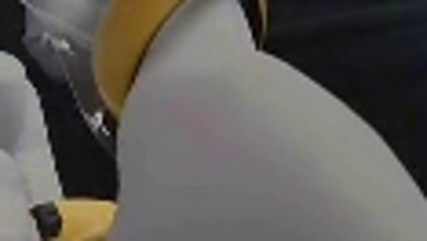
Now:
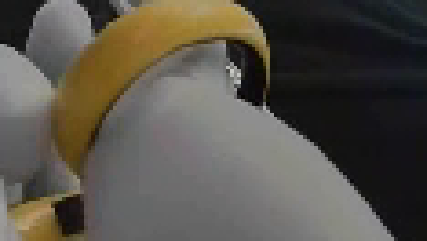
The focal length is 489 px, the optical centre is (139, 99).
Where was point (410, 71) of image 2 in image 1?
[361, 8]
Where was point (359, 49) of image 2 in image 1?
out of view
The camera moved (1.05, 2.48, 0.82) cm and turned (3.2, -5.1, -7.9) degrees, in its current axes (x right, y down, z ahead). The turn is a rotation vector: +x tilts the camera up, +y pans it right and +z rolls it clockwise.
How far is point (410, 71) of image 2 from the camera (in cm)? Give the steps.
Same point in image 1: (361, 8)
Lens distortion: too large to triangulate
Estimated depth ≈ 131.5 cm
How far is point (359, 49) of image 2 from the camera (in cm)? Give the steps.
Same point in image 1: out of view, so can't triangulate
Estimated depth ≈ 136.1 cm
